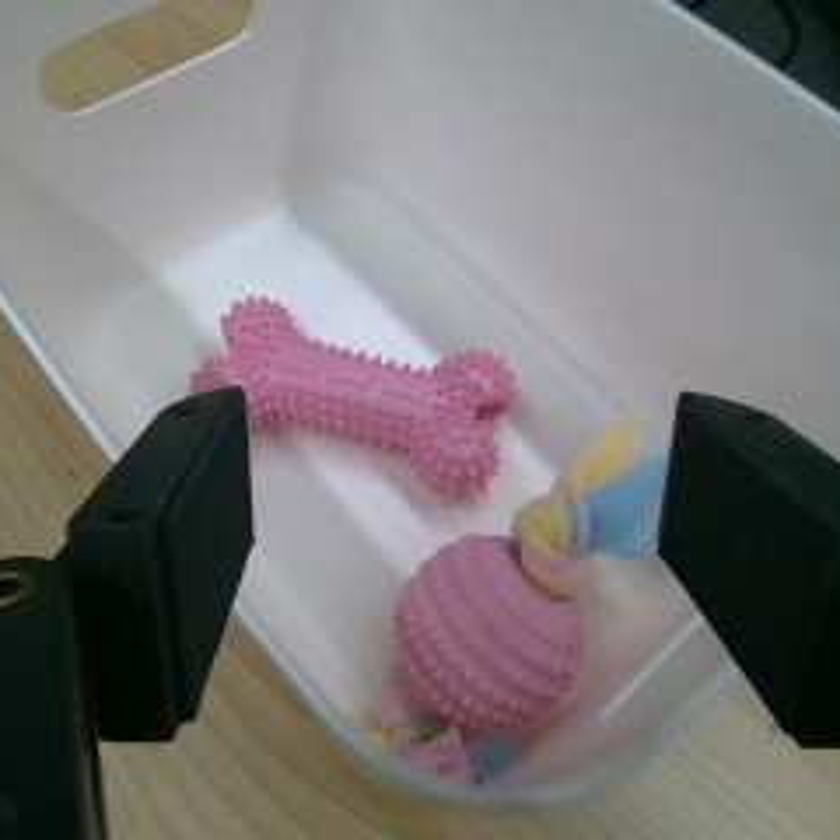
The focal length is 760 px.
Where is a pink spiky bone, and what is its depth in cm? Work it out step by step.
Position in the image: (414, 411)
Edges: (227, 340), (492, 432)
Span in pixels = sqrt((492 - 227)^2 + (432 - 340)^2) = 281 px
Actual span: about 10.2 cm
Depth = focal length * actual span / span in pixels = 760 * 10.2 / 281 = 27.6 cm
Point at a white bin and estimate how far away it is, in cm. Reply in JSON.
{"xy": [526, 180], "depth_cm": 28.0}
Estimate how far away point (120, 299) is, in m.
0.32
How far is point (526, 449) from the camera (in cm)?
29.7
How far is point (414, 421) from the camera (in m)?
0.27
